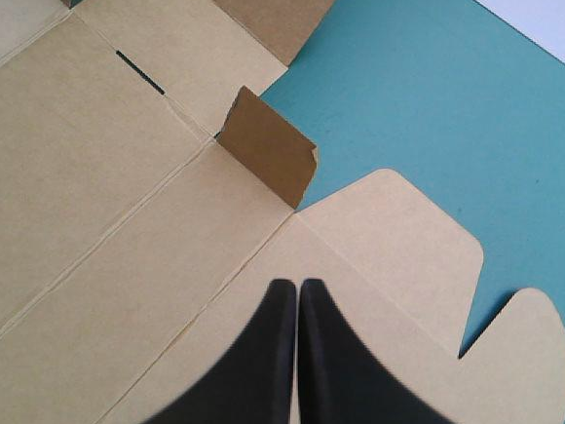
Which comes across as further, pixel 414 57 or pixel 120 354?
pixel 414 57

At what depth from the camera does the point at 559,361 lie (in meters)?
0.423

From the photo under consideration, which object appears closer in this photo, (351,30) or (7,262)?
(7,262)

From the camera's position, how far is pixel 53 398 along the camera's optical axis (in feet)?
1.210

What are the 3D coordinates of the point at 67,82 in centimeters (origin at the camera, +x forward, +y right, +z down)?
(42.6, -18.9, -11.4)

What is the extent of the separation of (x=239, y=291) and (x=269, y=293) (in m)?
0.298

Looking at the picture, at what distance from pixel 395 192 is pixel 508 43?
0.218 meters

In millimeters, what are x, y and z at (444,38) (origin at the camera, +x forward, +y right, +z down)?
(493, 169, -181)

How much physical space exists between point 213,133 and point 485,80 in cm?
28.3

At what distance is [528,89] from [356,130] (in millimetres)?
194

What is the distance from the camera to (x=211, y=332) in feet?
1.289

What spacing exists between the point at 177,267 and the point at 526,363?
0.307m

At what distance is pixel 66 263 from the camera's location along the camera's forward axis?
39.1 cm

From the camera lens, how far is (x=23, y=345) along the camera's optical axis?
14.73 inches

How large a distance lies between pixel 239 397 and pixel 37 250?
0.370 metres

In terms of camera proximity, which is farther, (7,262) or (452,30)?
(452,30)

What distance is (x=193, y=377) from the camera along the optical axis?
384 mm

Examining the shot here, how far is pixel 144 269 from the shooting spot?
15.64 inches

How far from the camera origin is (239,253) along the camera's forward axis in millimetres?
410

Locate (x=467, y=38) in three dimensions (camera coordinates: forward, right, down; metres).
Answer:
(0.497, 0.194, -0.182)

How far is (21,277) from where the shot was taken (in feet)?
1.263
